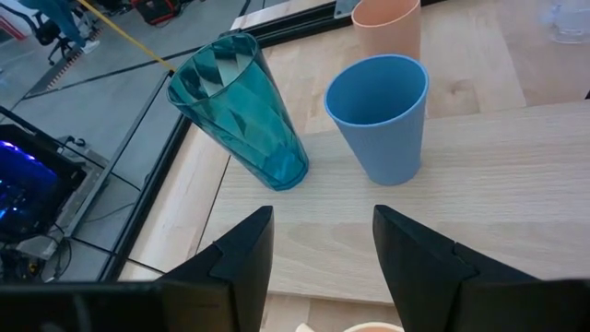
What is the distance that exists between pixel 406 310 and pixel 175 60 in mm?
3308

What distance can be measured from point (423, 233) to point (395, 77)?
0.692 ft

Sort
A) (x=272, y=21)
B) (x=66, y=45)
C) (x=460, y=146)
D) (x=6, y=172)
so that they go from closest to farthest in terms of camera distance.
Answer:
(x=460, y=146) → (x=272, y=21) → (x=6, y=172) → (x=66, y=45)

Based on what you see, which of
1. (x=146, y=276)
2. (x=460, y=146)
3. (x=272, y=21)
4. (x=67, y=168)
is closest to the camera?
(x=460, y=146)

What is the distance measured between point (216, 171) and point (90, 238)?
5.835 ft

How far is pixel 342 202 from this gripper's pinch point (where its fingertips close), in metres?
0.206

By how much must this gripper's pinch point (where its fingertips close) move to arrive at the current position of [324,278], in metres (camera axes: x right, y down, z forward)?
(0.015, 0.081, 0.162)

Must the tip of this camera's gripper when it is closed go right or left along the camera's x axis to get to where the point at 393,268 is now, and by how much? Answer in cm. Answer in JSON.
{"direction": "right", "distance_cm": 1.8}

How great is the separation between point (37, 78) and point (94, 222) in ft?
11.011

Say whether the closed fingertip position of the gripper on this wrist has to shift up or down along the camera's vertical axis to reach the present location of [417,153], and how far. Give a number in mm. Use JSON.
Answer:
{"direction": "up", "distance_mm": 33}

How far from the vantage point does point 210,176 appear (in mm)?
481

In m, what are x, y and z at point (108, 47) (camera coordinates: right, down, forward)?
(-2.550, -1.642, 3.984)

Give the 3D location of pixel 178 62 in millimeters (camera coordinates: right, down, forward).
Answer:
(-1156, -1039, 2882)

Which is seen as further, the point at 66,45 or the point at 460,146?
the point at 66,45

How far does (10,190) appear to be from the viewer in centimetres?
169.4

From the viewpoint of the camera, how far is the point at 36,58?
4.211 meters

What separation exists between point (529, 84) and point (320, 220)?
30.4cm

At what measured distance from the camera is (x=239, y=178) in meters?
0.389

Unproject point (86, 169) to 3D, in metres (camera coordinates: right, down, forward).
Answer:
(-1.470, 0.000, 2.058)

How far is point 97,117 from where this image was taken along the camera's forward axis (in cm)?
282.7

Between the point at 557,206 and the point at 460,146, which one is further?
the point at 460,146

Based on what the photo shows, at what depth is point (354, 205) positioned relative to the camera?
304 mm

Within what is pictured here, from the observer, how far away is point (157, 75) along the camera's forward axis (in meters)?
2.887

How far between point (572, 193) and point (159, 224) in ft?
1.622

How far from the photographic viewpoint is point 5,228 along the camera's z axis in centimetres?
164.9

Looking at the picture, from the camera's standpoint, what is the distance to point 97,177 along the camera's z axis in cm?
206.4

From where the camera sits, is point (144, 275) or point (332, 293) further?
point (144, 275)
